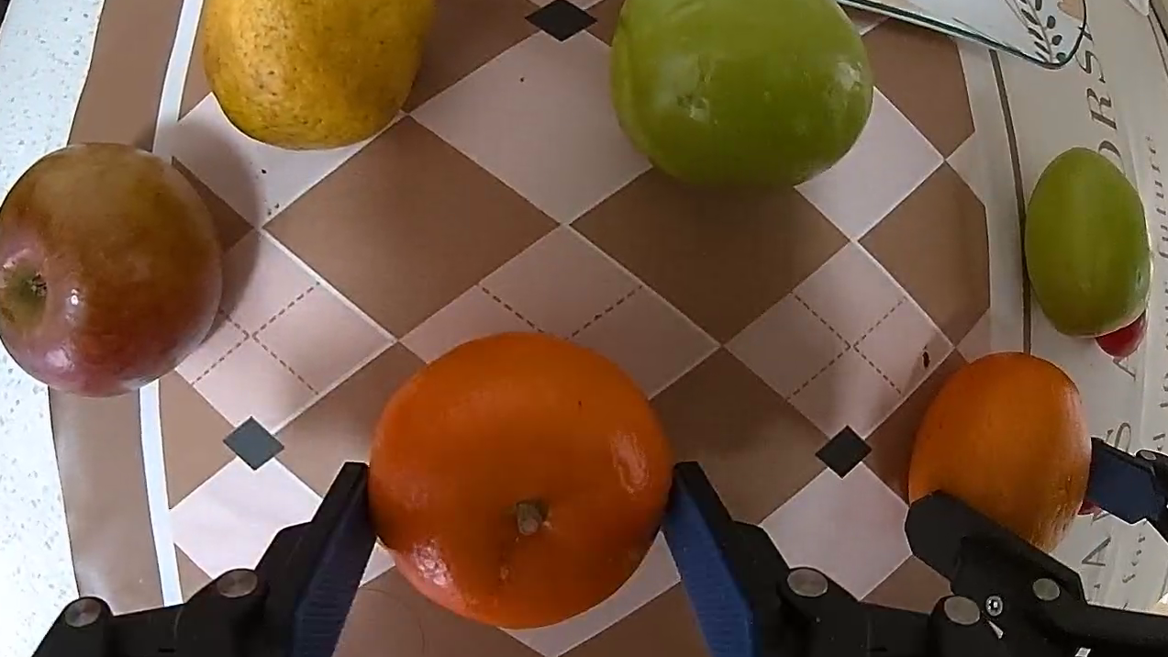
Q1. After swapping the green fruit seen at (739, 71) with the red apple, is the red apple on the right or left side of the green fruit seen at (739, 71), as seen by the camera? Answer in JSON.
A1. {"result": "right"}

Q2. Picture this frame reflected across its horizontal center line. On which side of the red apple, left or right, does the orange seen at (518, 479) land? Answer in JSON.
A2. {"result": "right"}

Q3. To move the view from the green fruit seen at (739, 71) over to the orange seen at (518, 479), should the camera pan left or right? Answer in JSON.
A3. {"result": "left"}

